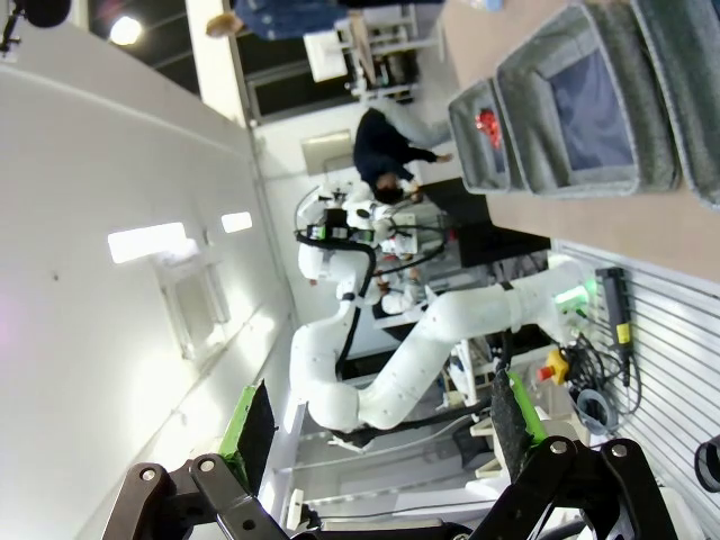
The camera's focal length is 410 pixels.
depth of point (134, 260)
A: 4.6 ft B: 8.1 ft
B
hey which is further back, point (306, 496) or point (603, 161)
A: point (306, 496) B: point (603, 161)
A
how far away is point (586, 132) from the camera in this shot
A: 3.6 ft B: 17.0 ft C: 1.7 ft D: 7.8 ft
C
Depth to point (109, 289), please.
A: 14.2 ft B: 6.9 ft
B
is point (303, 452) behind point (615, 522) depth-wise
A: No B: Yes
B
